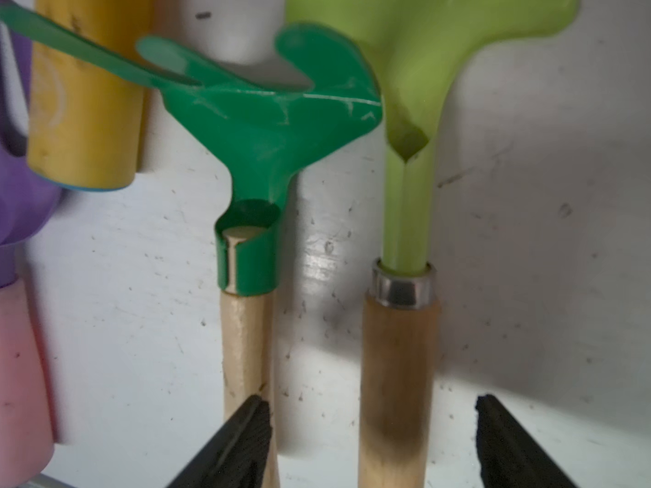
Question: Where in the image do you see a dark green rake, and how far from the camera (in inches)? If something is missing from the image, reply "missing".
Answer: x=269, y=125, 3.5 inches

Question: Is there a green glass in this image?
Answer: nope

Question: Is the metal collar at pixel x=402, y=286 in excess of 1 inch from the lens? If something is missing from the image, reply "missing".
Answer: yep

